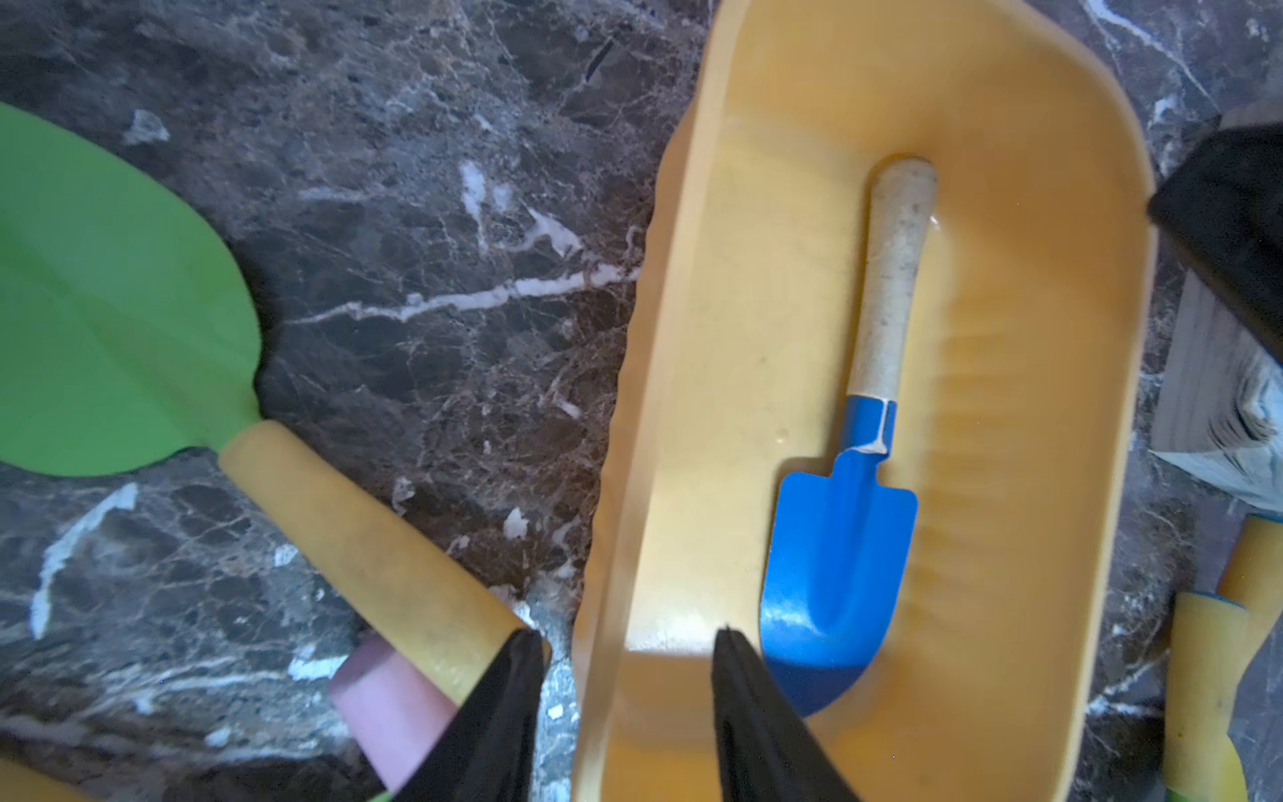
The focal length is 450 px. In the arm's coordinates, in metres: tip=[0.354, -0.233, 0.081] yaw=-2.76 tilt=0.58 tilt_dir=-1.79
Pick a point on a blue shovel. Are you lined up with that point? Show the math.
Blue shovel: at (839, 549)
Going straight down, the gripper lands at: (561, 552)
Offset right in the picture ≈ 0.107 m
Offset up in the picture ≈ -0.005 m
Picture right, in the arm's axes = (cos(yaw), sin(yaw)) = (cos(-2.76), sin(-2.76)) = (-0.928, -0.372)
Picture up, in the arm's axes = (-sin(yaw), cos(yaw)) = (0.372, -0.928)
Move = offset right × picture right + offset up × picture up = 0.107 × (-0.928, -0.372) + (-0.005) × (0.372, -0.928) = (-0.101, -0.035) m
New position = tip + move = (0.354, -0.233) + (-0.101, -0.035) = (0.253, -0.268) m
Length of the move = √((-0.101)² + (-0.035)²) = 0.107 m
Lined up (within 0.02 m)? 0.107 ≥ 0.02, so no
